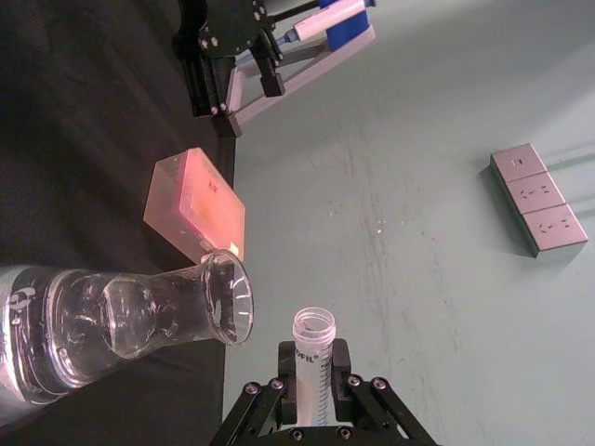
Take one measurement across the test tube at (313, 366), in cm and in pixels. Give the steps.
Actual size ≈ 1.4 cm
Opposite edges: (296, 366), (331, 366)
Size in pixels = 331 - 296 = 35 px
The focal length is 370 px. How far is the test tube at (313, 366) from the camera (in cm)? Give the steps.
Depth = focal length · actual size / size in pixels = 370 · 1.4 / 35 = 14.8 cm
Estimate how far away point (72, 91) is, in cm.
30.3
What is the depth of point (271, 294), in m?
0.86
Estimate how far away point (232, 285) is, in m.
0.18
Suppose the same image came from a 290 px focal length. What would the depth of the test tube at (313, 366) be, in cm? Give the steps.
Depth = focal length · actual size / size in pixels = 290 · 1.4 / 35 = 11.6 cm
